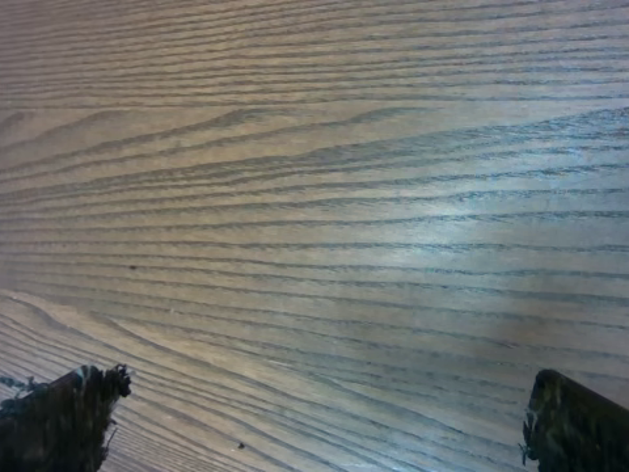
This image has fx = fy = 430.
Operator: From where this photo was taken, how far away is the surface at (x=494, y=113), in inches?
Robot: Maybe 6.4 in.
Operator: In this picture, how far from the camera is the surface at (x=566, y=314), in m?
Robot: It's 0.150 m away.
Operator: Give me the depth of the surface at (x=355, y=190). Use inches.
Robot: About 7.3 in from the camera.
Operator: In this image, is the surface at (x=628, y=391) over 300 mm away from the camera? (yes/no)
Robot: No.
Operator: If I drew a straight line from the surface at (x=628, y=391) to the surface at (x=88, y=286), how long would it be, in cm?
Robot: Straight line: 26.8 cm.
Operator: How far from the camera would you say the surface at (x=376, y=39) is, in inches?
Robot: It's about 7.2 in away.
